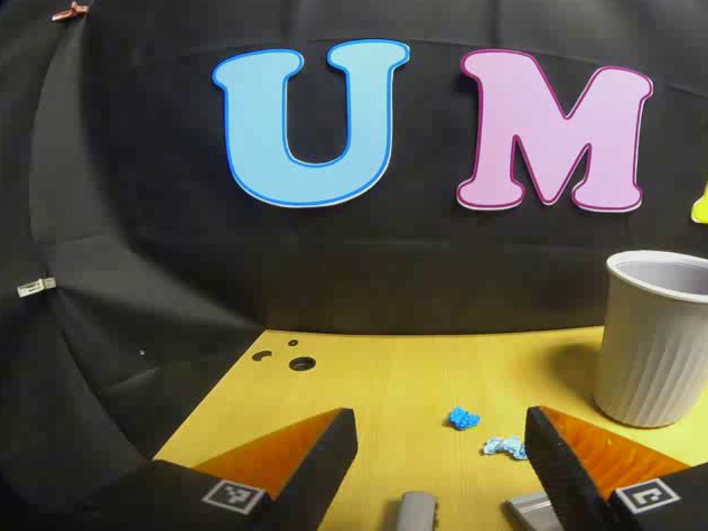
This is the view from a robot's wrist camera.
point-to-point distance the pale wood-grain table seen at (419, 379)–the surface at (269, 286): 35.5 centimetres.
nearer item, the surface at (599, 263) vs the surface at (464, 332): The surface at (599, 263).
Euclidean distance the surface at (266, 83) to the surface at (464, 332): 67.2 centimetres.
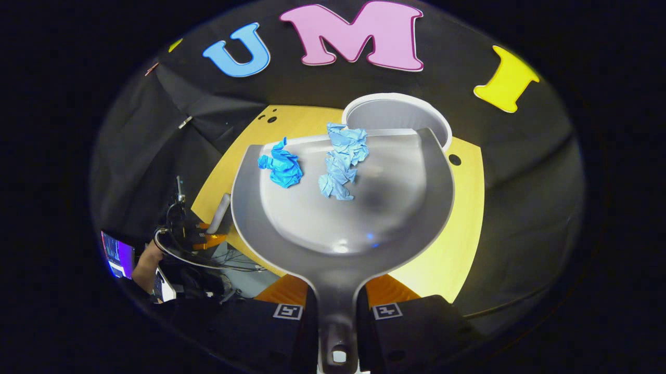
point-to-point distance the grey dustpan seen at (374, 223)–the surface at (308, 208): 6.7 centimetres.
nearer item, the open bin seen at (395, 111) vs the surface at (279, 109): The open bin seen at (395, 111).
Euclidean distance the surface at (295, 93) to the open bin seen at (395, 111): 48.2 centimetres.
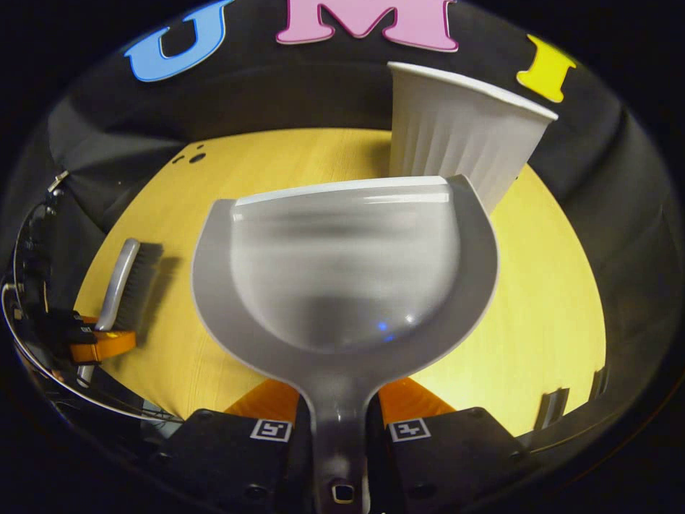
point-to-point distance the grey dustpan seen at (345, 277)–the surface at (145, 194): 71.7 centimetres.
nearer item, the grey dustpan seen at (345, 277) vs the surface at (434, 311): The surface at (434, 311).
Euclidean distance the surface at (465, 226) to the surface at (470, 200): 2.2 centimetres.
